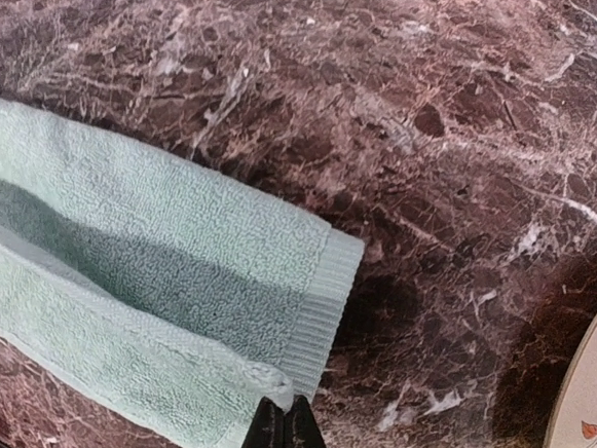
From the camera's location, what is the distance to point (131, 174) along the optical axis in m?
0.143

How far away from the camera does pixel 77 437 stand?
0.466ft

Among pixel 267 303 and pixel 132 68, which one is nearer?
pixel 267 303

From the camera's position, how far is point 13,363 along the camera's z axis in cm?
14.5

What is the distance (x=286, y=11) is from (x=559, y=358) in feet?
0.777

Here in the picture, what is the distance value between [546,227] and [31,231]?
263mm

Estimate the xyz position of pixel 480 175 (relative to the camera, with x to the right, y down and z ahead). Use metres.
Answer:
(0.089, -0.024, 0.155)

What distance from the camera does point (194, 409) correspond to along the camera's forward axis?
11.9cm

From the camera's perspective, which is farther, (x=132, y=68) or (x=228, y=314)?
(x=132, y=68)

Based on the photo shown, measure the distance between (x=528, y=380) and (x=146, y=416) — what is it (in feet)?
0.612

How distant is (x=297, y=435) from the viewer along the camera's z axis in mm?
70

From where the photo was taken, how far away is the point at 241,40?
6.33 inches

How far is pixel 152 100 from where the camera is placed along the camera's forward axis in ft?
0.518

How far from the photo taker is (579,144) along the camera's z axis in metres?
0.157

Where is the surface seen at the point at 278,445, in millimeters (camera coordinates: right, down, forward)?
(-4, 53, 73)

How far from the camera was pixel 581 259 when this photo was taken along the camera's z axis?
0.498 feet

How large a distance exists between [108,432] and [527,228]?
0.788 feet

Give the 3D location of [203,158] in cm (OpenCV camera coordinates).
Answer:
(-4.3, -3.0, 15.5)

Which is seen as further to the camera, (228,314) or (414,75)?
(414,75)

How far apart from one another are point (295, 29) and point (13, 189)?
0.560 ft

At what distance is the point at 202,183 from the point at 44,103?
0.119m
